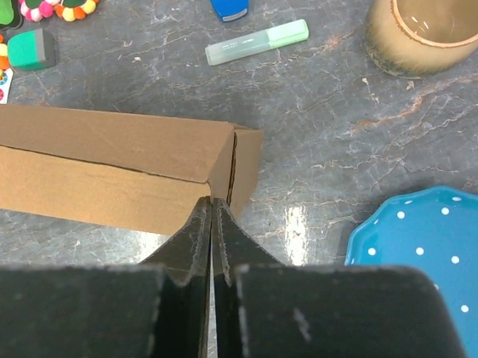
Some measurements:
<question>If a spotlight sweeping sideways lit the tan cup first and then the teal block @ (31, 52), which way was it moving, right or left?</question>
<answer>Left</answer>
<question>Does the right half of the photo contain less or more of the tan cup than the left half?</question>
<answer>More</answer>
